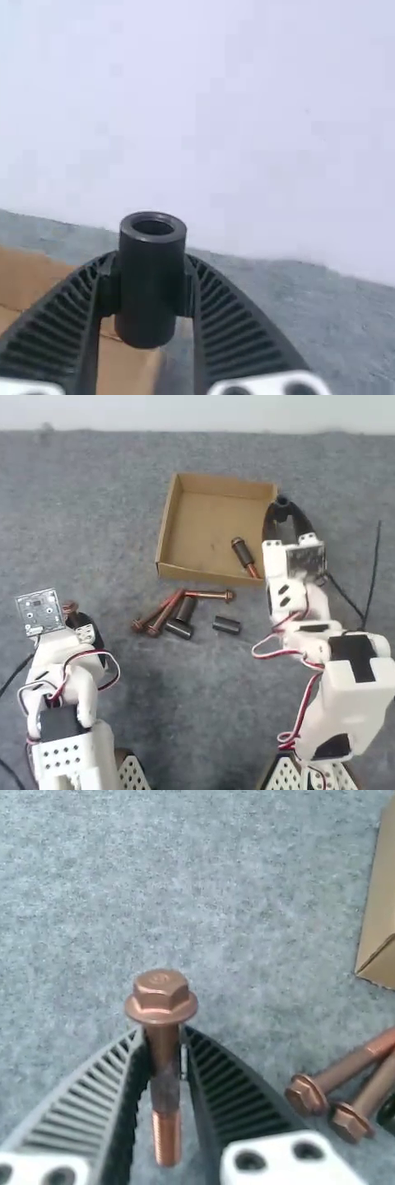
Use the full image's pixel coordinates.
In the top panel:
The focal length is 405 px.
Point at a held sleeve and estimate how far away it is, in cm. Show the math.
Pixel: (152, 277)
Opposite edges: (120, 277), (184, 282)
Apparent span = sqrt((184 - 120)**2 + (282 - 277)**2) = 64 px
Actual span ~ 1.8 cm
Depth = focal length * actual span / apparent span = 405 * 1.8 / 64 = 11.4 cm
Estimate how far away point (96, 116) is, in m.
0.376
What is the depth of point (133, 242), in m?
0.105
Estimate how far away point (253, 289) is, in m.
0.345
